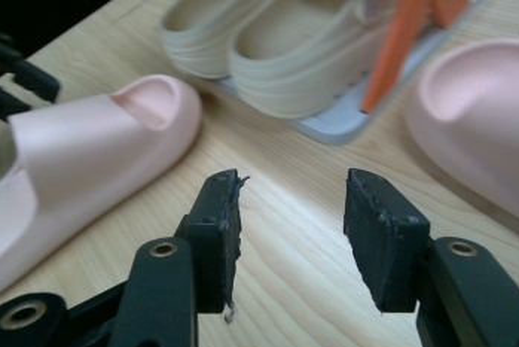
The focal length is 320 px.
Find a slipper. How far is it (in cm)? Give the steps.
Position in the image: (100, 143)
Edge pixels: (14, 116), (90, 221)
Span in the image = sqrt((90 - 14)^2 + (221 - 116)^2) = 130 px
True span ≈ 9.1 cm
Distance = focal length * true span / span in the image = 320 * 9.1 / 130 = 22.4 cm
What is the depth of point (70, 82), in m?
0.40
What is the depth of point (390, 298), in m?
0.08
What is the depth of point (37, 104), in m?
0.40
